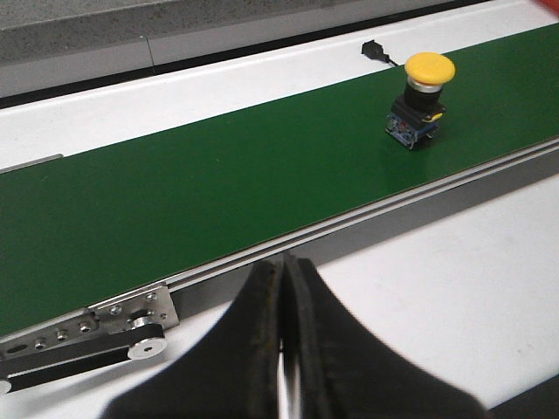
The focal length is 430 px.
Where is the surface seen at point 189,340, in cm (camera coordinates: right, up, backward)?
(-7.2, -12.0, -34.2)

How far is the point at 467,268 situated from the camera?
14.98 inches

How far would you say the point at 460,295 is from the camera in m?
0.36

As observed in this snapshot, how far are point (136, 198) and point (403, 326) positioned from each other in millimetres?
238

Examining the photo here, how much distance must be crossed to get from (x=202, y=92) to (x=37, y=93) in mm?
199

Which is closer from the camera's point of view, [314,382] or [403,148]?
[314,382]

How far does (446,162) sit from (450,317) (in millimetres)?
128

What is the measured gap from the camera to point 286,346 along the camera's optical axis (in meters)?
0.10

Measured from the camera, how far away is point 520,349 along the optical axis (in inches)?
13.24

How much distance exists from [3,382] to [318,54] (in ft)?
1.63

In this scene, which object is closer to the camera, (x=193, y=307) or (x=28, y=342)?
(x=28, y=342)

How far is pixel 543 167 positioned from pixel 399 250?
7.64 inches

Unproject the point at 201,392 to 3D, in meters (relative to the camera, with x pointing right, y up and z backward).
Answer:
(-0.011, -0.028, -0.061)

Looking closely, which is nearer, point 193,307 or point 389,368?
point 389,368

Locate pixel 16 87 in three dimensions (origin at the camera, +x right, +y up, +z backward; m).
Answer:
(-0.312, 0.121, -0.511)

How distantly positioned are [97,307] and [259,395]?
261mm

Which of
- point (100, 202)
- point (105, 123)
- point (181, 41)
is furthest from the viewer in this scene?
point (181, 41)

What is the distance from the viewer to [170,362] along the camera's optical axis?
1.082 feet

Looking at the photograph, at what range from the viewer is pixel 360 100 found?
1.378ft

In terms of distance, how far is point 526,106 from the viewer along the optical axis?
0.41 m

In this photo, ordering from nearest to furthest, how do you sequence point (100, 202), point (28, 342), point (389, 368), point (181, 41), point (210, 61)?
point (389, 368) < point (28, 342) < point (100, 202) < point (181, 41) < point (210, 61)

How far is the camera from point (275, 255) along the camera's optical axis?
35.1cm

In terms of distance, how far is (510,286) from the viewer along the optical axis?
1.213 ft
